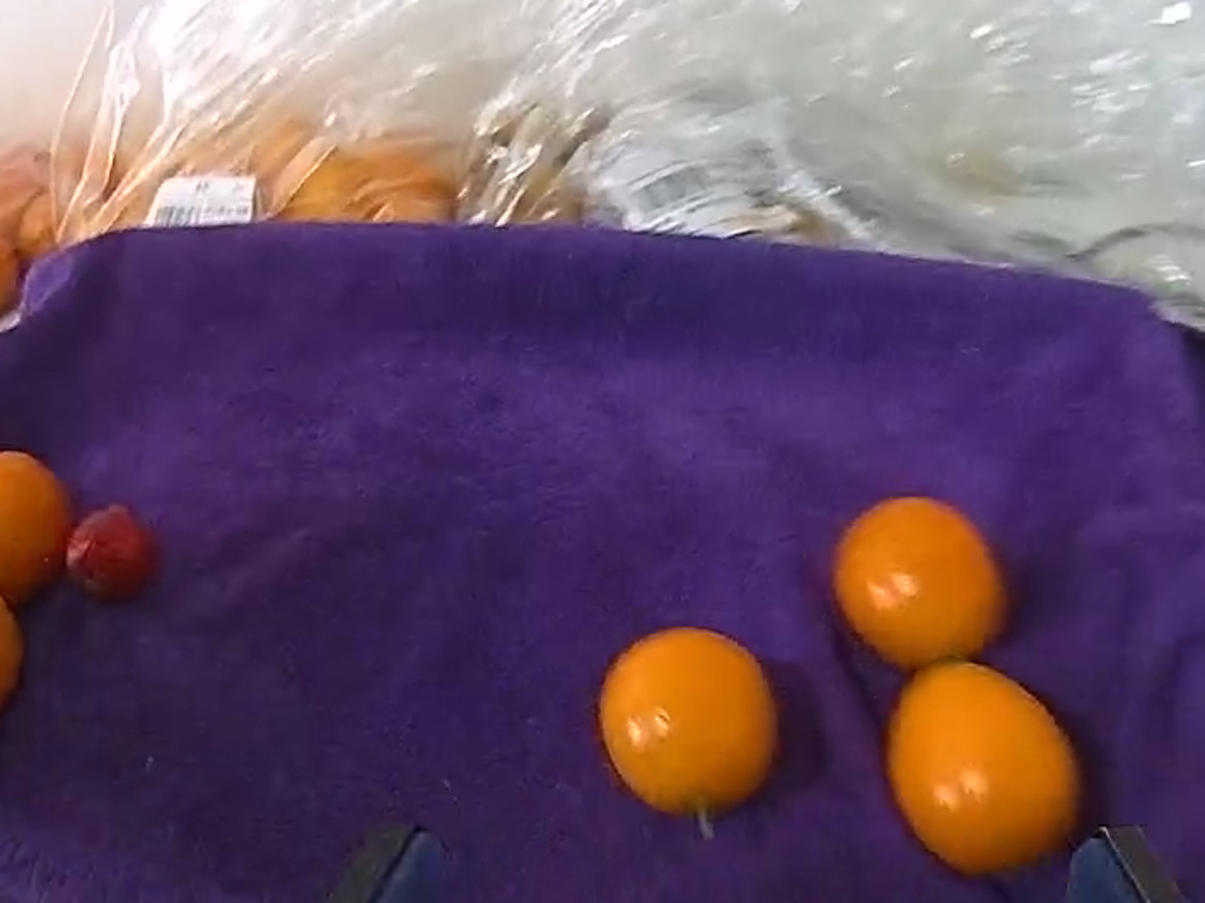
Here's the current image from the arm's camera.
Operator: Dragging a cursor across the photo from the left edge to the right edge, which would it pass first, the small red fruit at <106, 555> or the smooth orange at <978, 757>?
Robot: the small red fruit
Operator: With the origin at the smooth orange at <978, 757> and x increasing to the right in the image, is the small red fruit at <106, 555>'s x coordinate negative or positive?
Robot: negative
